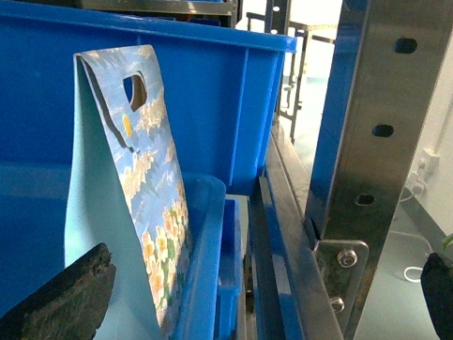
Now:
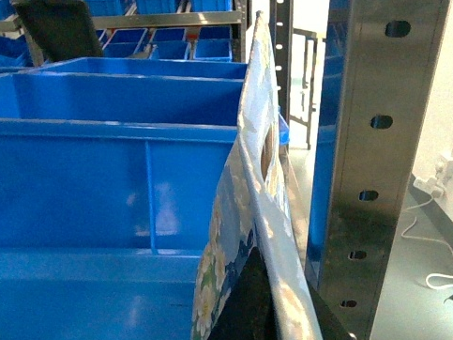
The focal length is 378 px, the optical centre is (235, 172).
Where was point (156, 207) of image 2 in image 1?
hidden
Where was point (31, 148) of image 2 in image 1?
[6, 36]
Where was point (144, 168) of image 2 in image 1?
hidden
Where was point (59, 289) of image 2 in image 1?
[27, 204]
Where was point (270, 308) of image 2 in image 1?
on the gripper
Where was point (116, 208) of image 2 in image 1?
hidden
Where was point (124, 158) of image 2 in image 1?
hidden
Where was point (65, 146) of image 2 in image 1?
[46, 36]
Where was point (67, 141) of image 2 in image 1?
[49, 30]
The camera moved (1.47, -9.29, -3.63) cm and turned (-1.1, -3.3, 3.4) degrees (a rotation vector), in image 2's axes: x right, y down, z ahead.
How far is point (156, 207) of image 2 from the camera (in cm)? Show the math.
Same point in image 1: hidden, so can't triangulate
Estimated depth ≈ 41.0 cm
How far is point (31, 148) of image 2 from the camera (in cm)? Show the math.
Same point in image 1: (6, 36)
Lens distortion: small
Corrected for the turn = (6, 36) rotated by (1.1, 3.3, -3.4) degrees = (26, 45)
Shift in y = 45 − 148 = -103 px
Pixels from centre = 45 − 172 = -127 px
Depth = (focal length × move down − pixels from centre × move ahead) ÷ shift = (378 × (-9.29) − (-127) × (-3.63)) ÷ (-103) = (-3511.62 − 461.01) ÷ (-103) = -3972.63 ÷ (-103) = 38.6 cm
